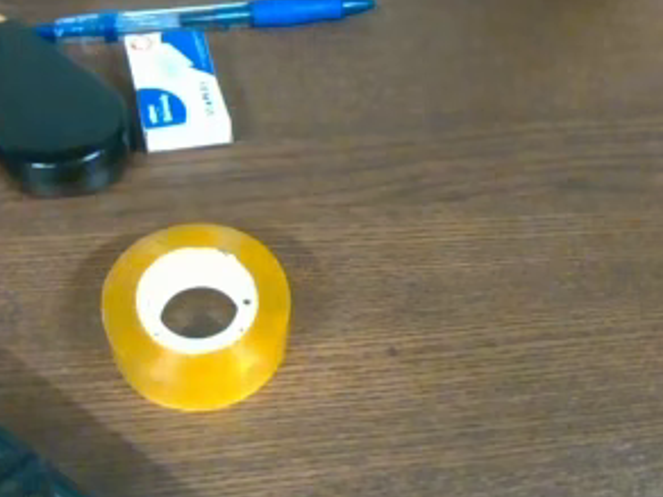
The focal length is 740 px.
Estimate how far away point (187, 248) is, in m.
0.23
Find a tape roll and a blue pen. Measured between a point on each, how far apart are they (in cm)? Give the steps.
Tape roll: pixel (198, 373), depth ≈ 20.7 cm
Blue pen: pixel (273, 12), depth ≈ 31.9 cm
Offset across the image ≈ 13.4 cm
Depth offset = 31.9 − 20.7 = 11.2 cm
Distance = √(offset across the image² + depth offset²) = √(13.4² + 11.2²) = 17.5 cm
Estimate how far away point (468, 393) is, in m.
0.23
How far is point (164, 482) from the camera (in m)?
0.20
